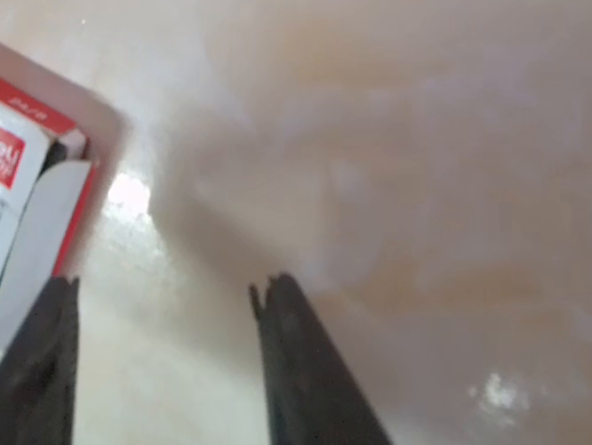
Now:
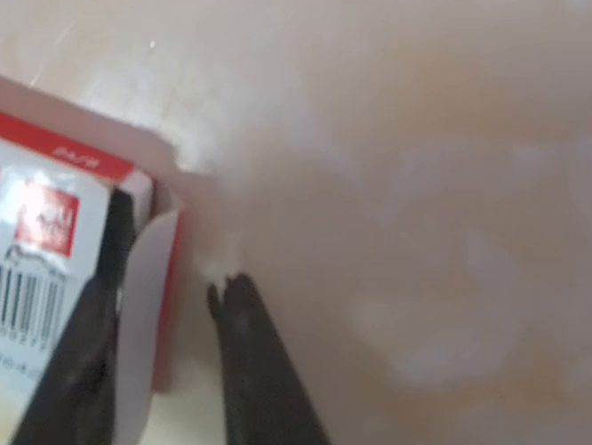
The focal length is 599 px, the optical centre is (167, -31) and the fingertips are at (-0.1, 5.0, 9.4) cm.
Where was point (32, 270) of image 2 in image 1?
out of view
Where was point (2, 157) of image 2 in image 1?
out of view
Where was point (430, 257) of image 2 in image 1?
[309, 185]
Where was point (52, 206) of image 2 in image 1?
[1, 144]
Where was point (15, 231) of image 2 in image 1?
out of view
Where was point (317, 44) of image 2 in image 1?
[215, 16]
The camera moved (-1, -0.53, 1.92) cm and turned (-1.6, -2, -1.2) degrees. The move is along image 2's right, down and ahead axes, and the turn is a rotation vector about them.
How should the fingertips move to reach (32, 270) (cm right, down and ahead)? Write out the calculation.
In image 1: out of view, so can't triangulate
Estimated depth ≈ 9.6 cm
Right of the camera ≈ -2.2 cm
Down from the camera ≈ 4.5 cm
From the fingertips = (right, down, depth) − fingertips = (-2.2, 4.5, 9.6) − (-0.1, 5.0, 9.4) = (-2.1, -0.5, 0.2) cm
Between the fingers? maybe
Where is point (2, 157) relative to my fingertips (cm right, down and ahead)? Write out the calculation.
In image 1: out of view, so can't triangulate
Estimated depth ≈ 9.9 cm
Right of the camera ≈ -2.7 cm
Down from the camera ≈ 2.9 cm
From the fingertips = (right, down, depth) − fingertips = (-2.7, 2.9, 9.9) − (-0.1, 5.0, 9.4) = (-2.6, -2.1, 0.5) cm
Between the fingers? maybe
